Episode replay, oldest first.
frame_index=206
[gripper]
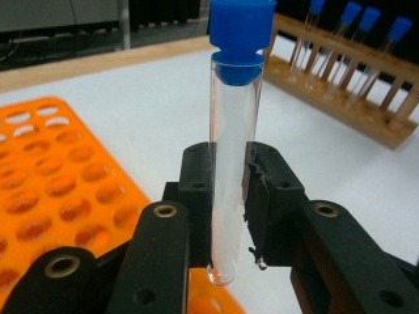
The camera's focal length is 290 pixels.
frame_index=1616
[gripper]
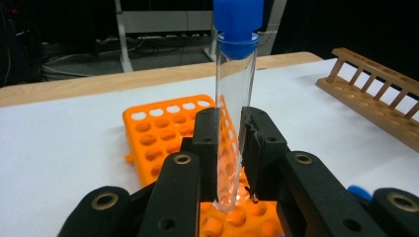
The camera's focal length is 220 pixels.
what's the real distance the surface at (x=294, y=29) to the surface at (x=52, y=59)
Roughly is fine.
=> Roughly 178 cm.
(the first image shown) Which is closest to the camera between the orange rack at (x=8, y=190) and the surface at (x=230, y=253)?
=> It's the surface at (x=230, y=253).
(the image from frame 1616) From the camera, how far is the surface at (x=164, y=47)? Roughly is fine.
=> Depth: 201 cm.
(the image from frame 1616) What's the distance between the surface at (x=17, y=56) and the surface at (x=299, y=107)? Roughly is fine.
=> It's about 144 cm.
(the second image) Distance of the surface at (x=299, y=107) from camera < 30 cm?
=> no
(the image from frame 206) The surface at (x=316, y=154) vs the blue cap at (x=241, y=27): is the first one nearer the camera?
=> no
